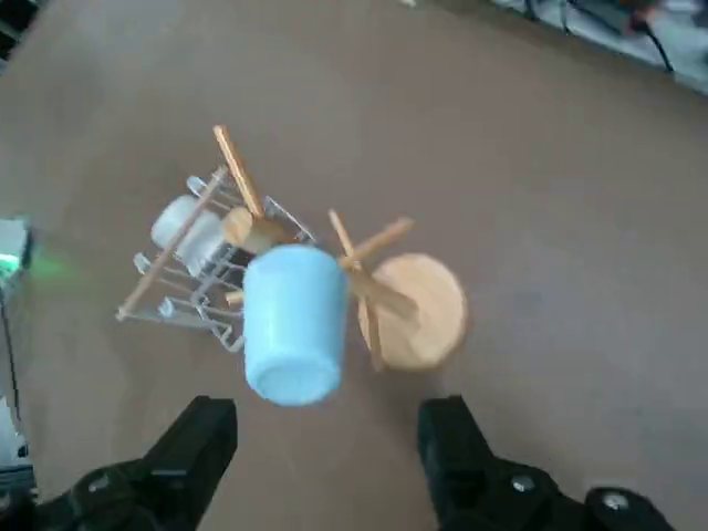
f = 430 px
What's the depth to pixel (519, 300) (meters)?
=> 0.513 meters
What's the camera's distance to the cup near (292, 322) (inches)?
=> 10.2 inches
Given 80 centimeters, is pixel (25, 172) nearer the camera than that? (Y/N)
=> N
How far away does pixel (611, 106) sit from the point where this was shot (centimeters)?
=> 51.6 centimeters
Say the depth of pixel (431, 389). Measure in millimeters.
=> 536 millimeters
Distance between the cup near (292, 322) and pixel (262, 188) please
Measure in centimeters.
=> 53.2 centimeters
